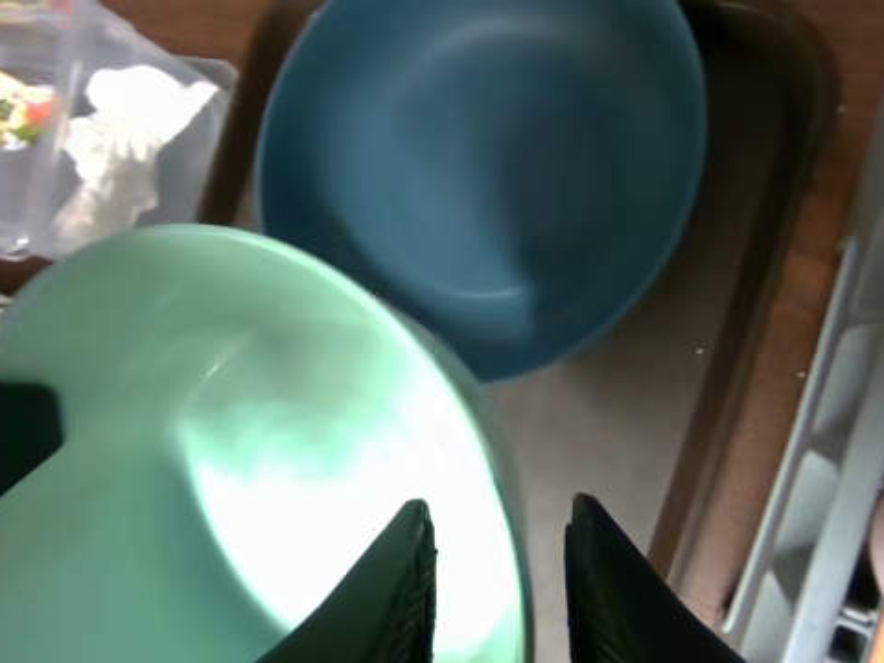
### To aim at the dark blue plate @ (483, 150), where should the TCP go, across and up or down? Roughly is fine. Answer in a sentence.
The lateral and vertical move bringing the gripper in line with the dark blue plate is 0 cm left and 3 cm up.

### Is the target, the mint-green bowl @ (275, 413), left or right of where the fingers are? Answer in a sentence.
To bring the tool in line with the mint-green bowl, nudge it left.

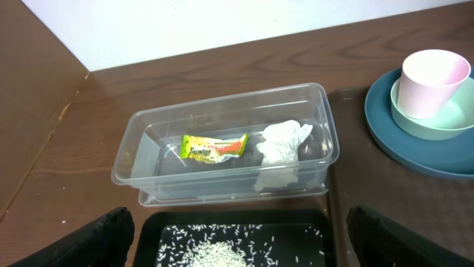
### To aim at the pink cup, where should the TCP go, across and up or down? Roughly is fine. Answer in a sentence.
The lateral and vertical move bringing the gripper in line with the pink cup is 29 cm right and 0 cm up.

### Is the target, the mint-green bowl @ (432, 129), left or right of where the fingers are? Answer in a sentence.
To bring the tool in line with the mint-green bowl, nudge it right.

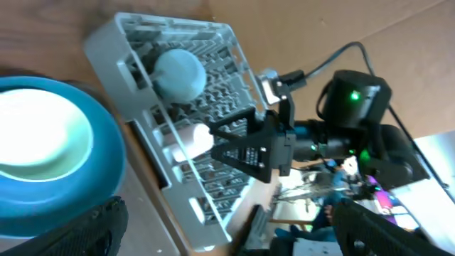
### Is the target, the dark blue plate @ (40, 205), left or right of where the fingers are? Answer in a sentence.
To bring the tool in line with the dark blue plate, nudge it left.

